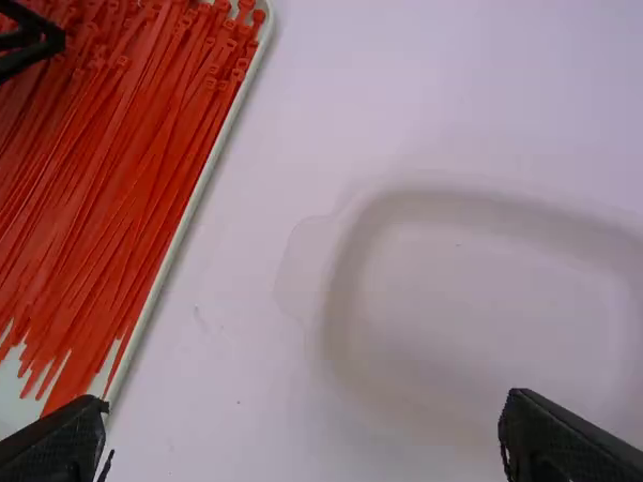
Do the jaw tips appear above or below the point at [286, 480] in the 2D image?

above

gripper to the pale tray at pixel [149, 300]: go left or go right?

left

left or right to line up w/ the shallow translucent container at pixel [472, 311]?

right

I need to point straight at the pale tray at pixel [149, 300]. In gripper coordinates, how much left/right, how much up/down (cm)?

left 10.4 cm, down 7.3 cm

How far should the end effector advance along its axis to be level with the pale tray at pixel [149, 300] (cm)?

17.1 cm

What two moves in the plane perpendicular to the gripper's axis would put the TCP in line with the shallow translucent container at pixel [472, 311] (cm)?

right 10.1 cm, down 6.3 cm

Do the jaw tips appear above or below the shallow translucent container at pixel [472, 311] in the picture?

below

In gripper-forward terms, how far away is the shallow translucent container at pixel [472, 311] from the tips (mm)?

143 mm

